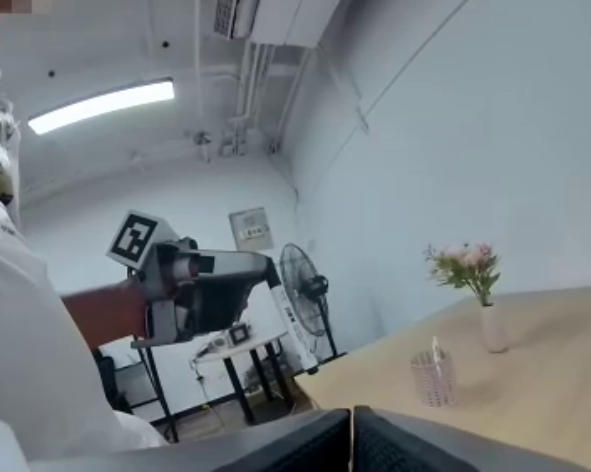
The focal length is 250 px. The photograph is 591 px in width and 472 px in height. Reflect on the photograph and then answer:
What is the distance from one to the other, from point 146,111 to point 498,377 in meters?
3.349

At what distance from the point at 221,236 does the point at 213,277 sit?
9.656 feet

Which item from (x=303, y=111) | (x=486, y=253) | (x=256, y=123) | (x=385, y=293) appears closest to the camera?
(x=486, y=253)

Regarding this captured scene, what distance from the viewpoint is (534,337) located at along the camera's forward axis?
16.91 inches

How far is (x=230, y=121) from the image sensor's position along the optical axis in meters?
2.770

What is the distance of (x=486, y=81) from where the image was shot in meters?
0.858

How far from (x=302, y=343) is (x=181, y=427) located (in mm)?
3033

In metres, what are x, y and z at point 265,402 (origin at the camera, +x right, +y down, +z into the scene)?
(-0.379, 1.687, 2.303)

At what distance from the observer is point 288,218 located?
131.97 inches

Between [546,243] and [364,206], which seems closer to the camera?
[546,243]

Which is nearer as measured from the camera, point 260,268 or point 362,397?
point 260,268

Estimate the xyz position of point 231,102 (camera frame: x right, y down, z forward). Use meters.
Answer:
(-0.725, -1.455, 2.746)

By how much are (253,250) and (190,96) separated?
1822 mm

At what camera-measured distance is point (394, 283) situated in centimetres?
176.1

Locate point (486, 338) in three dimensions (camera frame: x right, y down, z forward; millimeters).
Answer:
(467, 246, 476)

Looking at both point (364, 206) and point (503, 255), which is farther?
point (364, 206)

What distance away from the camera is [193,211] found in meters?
3.125

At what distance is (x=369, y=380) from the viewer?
0.594 meters

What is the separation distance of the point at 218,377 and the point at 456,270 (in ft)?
9.793

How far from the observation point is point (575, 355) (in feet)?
0.915

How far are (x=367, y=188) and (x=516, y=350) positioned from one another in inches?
63.05

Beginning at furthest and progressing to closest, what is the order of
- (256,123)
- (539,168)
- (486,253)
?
(256,123)
(539,168)
(486,253)

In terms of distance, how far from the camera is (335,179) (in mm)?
2322
